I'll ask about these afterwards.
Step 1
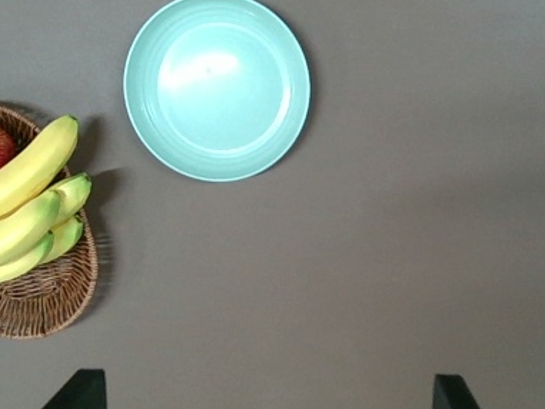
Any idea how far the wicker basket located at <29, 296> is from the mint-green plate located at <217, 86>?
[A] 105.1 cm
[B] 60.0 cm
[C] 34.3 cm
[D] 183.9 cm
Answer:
C
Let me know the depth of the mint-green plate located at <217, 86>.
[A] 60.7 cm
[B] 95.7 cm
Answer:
A
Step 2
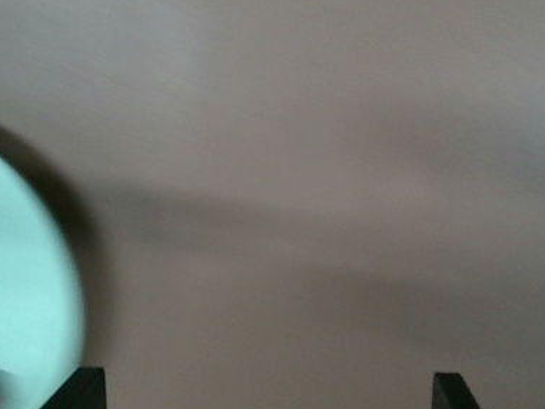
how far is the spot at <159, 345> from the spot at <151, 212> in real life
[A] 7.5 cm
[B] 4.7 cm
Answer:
A
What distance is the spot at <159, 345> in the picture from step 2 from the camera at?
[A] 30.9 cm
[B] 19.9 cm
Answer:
A
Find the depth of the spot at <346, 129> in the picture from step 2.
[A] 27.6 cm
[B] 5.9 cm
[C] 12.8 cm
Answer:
A
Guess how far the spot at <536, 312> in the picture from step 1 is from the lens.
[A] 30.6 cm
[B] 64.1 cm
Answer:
B
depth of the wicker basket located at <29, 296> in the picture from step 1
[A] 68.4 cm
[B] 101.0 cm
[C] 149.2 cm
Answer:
A
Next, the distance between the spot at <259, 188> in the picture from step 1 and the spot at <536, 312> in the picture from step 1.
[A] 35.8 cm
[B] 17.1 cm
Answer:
A
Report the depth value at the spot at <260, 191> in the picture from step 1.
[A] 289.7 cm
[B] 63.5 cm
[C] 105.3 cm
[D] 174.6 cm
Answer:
B
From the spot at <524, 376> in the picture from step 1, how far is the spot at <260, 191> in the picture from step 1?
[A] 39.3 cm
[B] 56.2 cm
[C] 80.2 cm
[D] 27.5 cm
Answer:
A
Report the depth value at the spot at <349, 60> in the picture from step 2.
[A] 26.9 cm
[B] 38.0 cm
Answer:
A
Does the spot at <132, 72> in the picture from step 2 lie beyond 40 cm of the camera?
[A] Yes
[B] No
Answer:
B
